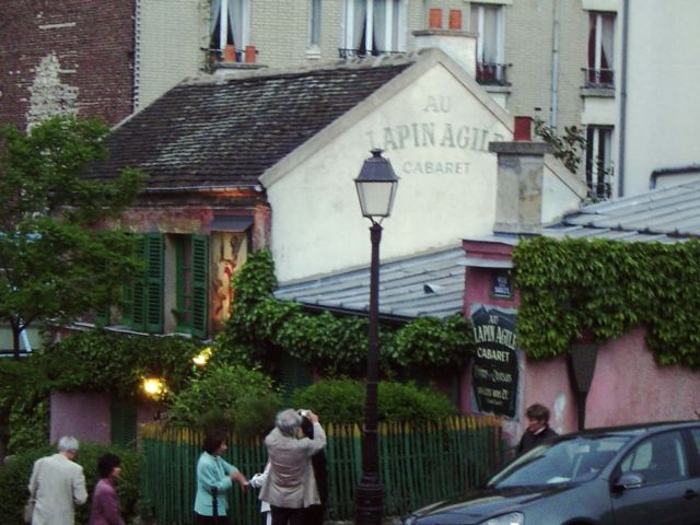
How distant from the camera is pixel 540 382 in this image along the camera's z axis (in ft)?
59.7

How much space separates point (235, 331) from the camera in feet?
76.0

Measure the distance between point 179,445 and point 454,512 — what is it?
5.97 m

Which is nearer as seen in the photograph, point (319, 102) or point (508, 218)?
point (508, 218)

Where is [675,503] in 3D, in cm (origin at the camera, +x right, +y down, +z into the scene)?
(277, 205, 1352)

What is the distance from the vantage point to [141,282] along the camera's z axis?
2527 centimetres

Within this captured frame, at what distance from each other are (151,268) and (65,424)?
352cm

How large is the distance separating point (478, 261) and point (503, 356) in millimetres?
1139

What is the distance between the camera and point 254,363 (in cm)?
2291

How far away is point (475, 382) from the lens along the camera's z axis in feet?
62.7

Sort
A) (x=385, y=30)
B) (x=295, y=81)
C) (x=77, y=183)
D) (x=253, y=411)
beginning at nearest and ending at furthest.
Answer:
(x=253, y=411), (x=77, y=183), (x=295, y=81), (x=385, y=30)

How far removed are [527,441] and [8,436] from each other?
1001 cm

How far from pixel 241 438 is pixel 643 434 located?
18.8ft

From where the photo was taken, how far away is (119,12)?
113ft

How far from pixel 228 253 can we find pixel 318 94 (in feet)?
10.7

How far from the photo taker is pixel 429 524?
13.6 metres

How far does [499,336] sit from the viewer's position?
60.8 feet

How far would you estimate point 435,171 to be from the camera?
25125 millimetres

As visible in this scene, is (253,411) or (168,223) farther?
(168,223)

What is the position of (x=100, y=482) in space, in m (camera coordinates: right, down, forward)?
(-2.29, 2.02, 14.58)

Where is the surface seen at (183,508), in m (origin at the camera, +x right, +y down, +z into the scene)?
(-1.97, 2.89, 18.75)

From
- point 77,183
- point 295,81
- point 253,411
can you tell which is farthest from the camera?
point 295,81

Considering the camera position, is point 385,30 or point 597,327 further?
point 385,30
